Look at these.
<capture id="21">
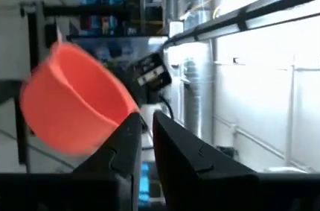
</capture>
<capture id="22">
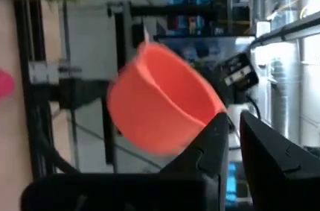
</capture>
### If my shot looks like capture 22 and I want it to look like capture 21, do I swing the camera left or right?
right

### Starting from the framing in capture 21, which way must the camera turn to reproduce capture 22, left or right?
left

